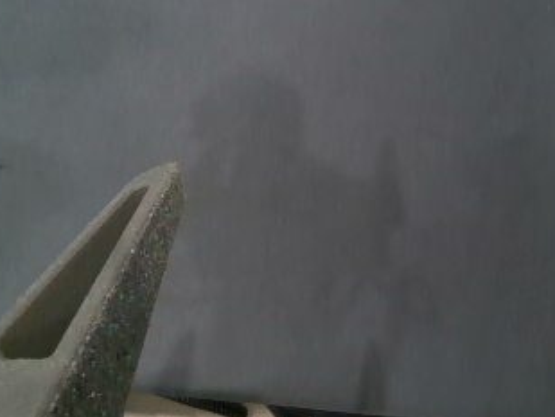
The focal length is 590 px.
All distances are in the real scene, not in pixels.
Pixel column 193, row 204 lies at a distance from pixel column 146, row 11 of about 0.122m.
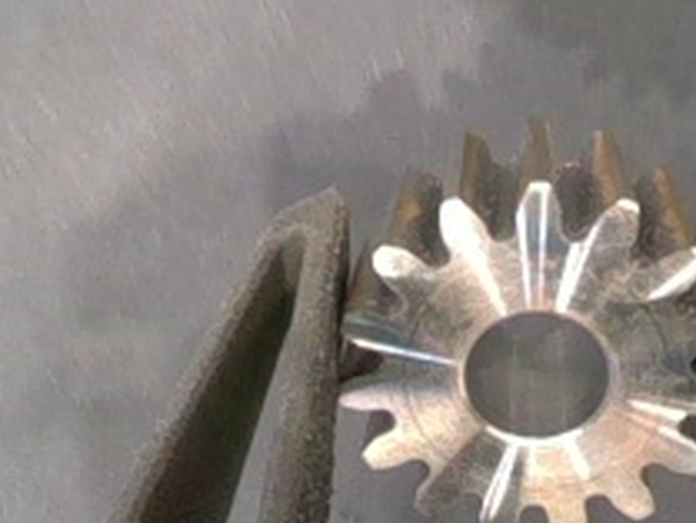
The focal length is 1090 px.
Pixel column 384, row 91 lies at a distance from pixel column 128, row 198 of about 0.057m.
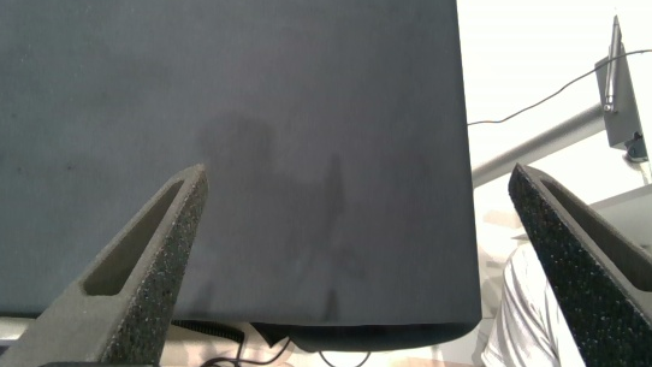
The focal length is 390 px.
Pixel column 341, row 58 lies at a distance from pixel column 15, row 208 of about 0.310m.
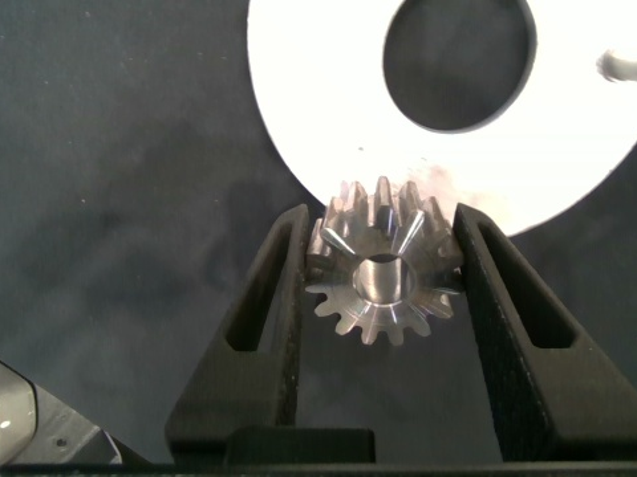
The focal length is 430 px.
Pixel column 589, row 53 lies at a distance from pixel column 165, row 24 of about 0.140m.
